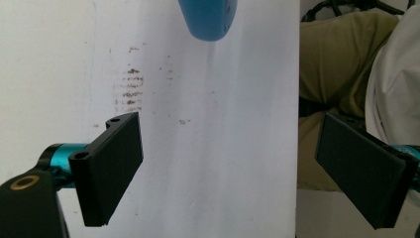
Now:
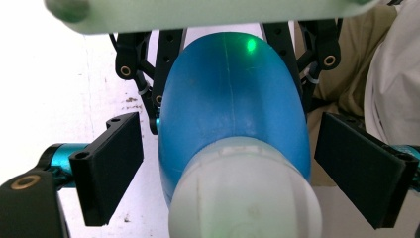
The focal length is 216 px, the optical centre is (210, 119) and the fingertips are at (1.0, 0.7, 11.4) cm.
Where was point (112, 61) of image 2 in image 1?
[119, 32]
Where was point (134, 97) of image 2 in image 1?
[136, 69]
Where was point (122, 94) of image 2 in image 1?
[125, 65]
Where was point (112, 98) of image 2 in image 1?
[114, 68]
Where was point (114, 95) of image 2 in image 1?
[116, 66]
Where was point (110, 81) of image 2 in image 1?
[114, 52]
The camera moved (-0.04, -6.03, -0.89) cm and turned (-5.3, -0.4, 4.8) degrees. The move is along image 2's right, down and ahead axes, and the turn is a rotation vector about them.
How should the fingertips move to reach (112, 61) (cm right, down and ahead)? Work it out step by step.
Match in image 1: (119, 32)
Lens distortion: small
Without the rotation = (119, 32) rotated by (5.3, 0.4, -4.8) degrees = (109, 16)
Disparity in y = 16 - 61 = -45 px
Pixels from centre = 16 - 119 = -103 px
Depth = (focal length * move down - pixels from centre * move ahead) / disparity = (216 * (-6.03) - (-103) * (-0.89)) / (-45) = (-1302.48 - 91.67) / (-45) = -1394.15 / (-45) = 31.0 cm
Right of the camera = (x - centre x) * depth / focal length = (112 - 210) * 31.0 / 216 = -14.1 cm
Down from the camera = (y - centre y) * depth / focal length = (61 - 119) * 31.0 / 216 = -8.3 cm
Offset = (right, down, depth) - fingertips = (-14.1, -8.3, 31.0) - (1.0, 0.7, 11.4) = (-15.1, -9.0, 19.6) cm
If I closed now, would that point be between the fingertips? no
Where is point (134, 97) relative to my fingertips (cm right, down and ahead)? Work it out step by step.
Match in image 1: (136, 69)
Lens distortion: small
Without the rotation = (136, 69) rotated by (5.3, 0.4, -4.8) degrees = (131, 54)
Disparity in y = 54 - 97 = -43 px
Pixels from centre = 54 - 119 = -65 px
Depth = (focal length * move down - pixels from centre * move ahead) / disparity = (216 * (-6.03) - (-65) * (-0.89)) / (-43) = (-1302.48 - 57.85) / (-43) = -1360.33 / (-43) = 31.6 cm
Right of the camera = (x - centre x) * depth / focal length = (134 - 210) * 31.6 / 216 = -11.1 cm
Down from the camera = (y - centre y) * depth / focal length = (97 - 119) * 31.6 / 216 = -3.2 cm
Offset = (right, down, depth) - fingertips = (-11.1, -3.2, 31.6) - (1.0, 0.7, 11.4) = (-12.1, -3.9, 20.2) cm
If I closed now, would that point be between the fingertips? no
